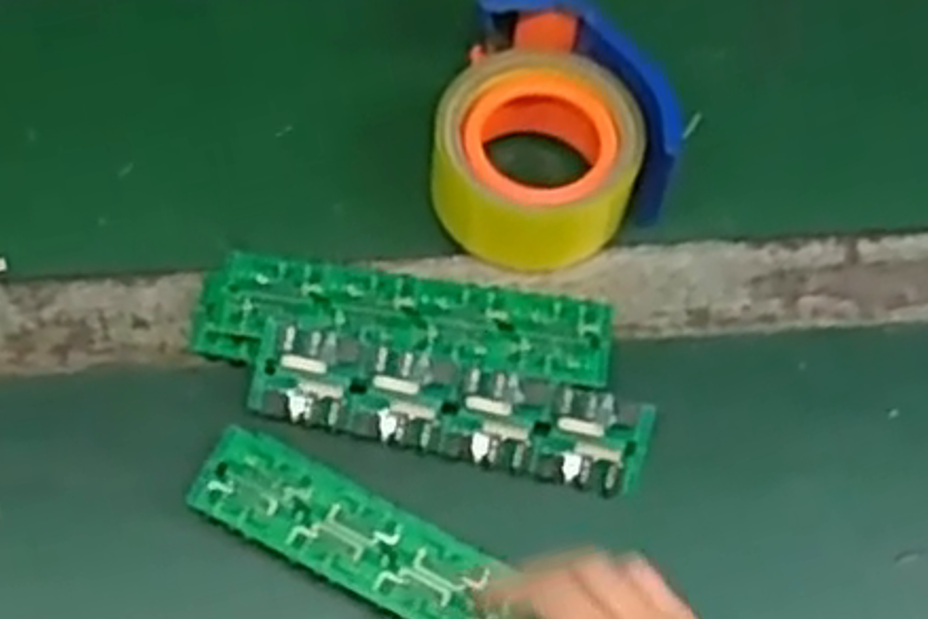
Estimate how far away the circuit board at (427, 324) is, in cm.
66.0
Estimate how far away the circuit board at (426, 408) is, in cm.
64.6
